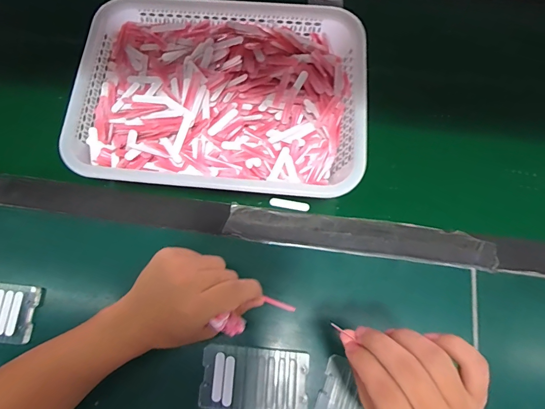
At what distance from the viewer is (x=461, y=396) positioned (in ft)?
0.850

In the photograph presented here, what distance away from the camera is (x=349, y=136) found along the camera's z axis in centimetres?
46.0

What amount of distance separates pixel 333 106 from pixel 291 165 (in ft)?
0.314

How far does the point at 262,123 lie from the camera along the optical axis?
49.8cm

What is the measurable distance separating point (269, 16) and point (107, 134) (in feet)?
0.882

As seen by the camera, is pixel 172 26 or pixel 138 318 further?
pixel 172 26

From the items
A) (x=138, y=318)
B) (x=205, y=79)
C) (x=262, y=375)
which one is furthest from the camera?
(x=205, y=79)

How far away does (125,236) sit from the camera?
1.625ft

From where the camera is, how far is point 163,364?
0.437m

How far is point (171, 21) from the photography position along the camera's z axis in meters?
0.507

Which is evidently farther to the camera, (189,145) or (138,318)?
(189,145)

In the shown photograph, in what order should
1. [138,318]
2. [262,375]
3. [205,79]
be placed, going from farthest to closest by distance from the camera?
[205,79] → [262,375] → [138,318]

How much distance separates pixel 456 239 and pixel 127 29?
0.518 m

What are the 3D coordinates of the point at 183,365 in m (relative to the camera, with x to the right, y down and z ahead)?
(-0.109, 0.195, 0.439)

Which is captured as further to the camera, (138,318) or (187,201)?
(187,201)

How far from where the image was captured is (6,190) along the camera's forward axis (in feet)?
1.555

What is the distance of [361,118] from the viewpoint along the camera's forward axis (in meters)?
0.451

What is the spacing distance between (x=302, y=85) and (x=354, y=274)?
257 millimetres

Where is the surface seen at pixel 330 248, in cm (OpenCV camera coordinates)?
(7.4, 5.6, 48.0)

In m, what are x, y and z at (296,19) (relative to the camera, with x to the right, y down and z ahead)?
(0.032, -0.252, 0.505)

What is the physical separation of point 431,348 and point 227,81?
36.9 centimetres

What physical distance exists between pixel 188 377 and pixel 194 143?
0.932 ft

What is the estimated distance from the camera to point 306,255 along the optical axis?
466 millimetres
